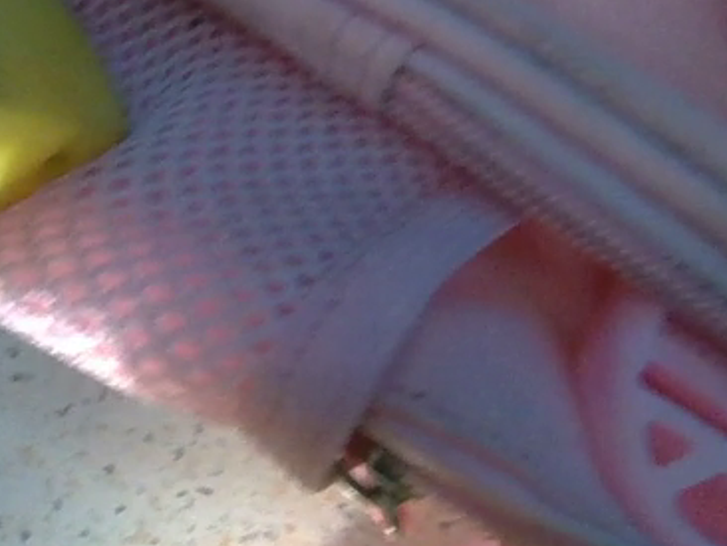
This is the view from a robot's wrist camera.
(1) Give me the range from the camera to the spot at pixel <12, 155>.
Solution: 0.068 metres
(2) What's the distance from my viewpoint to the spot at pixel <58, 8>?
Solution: 0.081 metres
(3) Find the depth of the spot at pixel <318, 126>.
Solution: 0.091 metres
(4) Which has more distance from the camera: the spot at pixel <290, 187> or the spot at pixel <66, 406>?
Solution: The spot at pixel <66, 406>
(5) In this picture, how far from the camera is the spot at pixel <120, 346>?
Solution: 0.075 metres
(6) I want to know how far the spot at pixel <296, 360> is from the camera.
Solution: 0.076 metres
